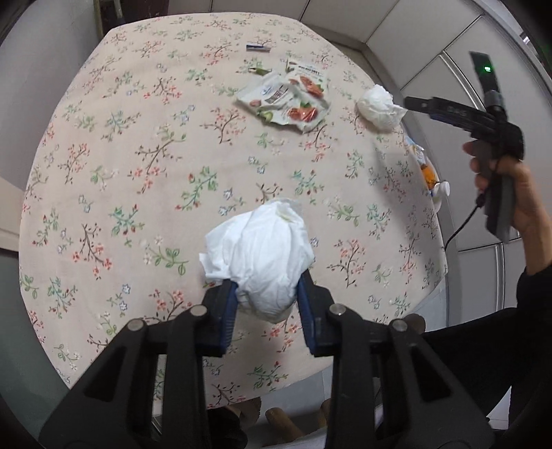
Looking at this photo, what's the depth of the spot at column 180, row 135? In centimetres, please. Roughly 21.0 cm from the viewpoint.
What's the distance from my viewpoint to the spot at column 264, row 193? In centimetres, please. 21.9 cm, roughly.
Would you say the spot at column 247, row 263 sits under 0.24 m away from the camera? Yes
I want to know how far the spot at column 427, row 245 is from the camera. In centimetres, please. Roughly 27.0 cm from the viewpoint.
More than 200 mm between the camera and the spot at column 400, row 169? Yes
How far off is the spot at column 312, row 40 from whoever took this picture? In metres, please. The spot at column 312, row 40 sits about 0.332 m away.
